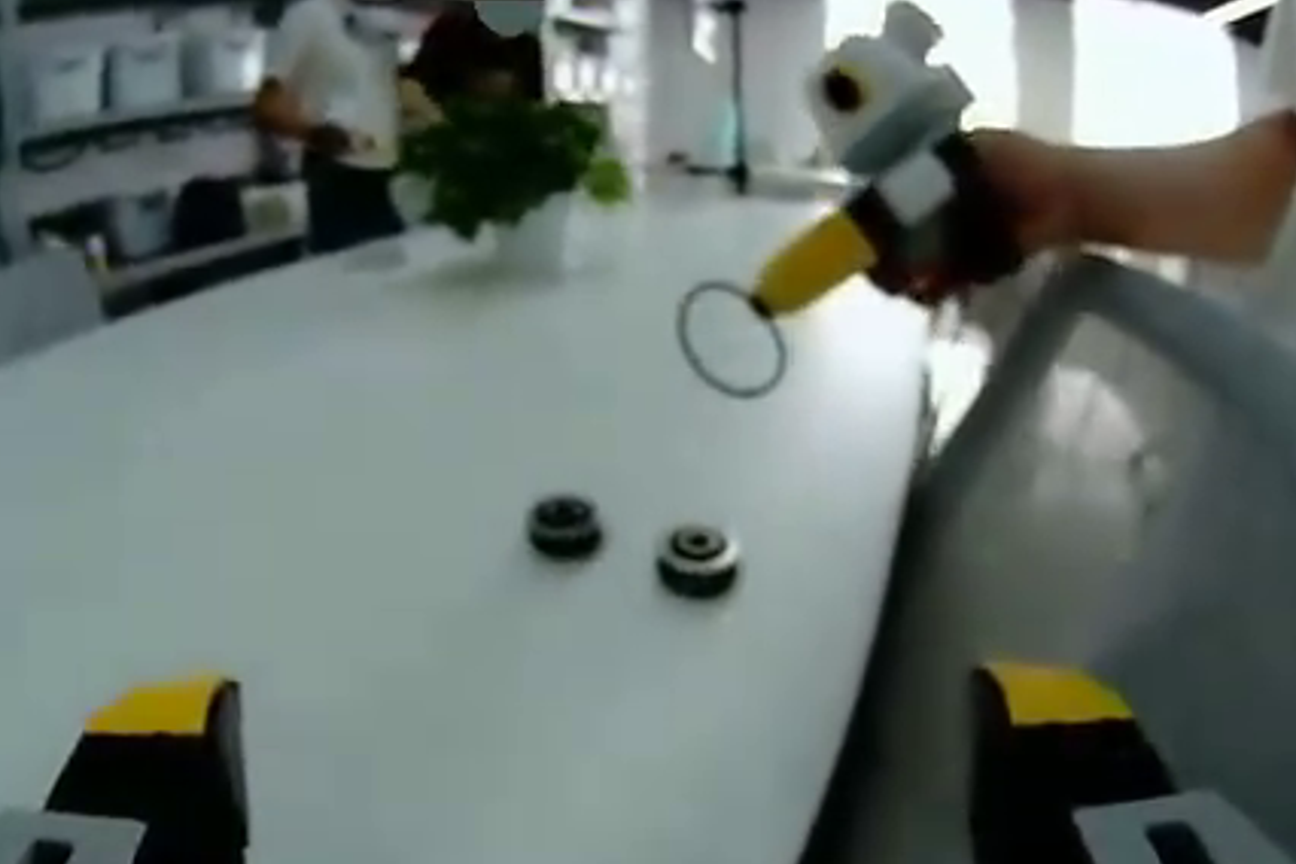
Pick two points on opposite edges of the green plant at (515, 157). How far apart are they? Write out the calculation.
Actual size ≈ 28.0 cm
Edges: (427, 178), (605, 137)
Apparent size = √((605 − 427)² + (178 − 137)²) = 183 px
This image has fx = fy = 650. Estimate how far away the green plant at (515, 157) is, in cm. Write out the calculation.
Depth = focal length × actual size ÷ apparent size = 650 × 28.0 ÷ 183 = 99.5 cm
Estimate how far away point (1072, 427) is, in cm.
25.8
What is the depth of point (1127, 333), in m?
0.235
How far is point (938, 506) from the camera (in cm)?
37.3
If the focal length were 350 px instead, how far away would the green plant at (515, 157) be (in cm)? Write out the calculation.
Depth = focal length × actual size ÷ apparent size = 350 × 28.0 ÷ 183 = 53.6 cm
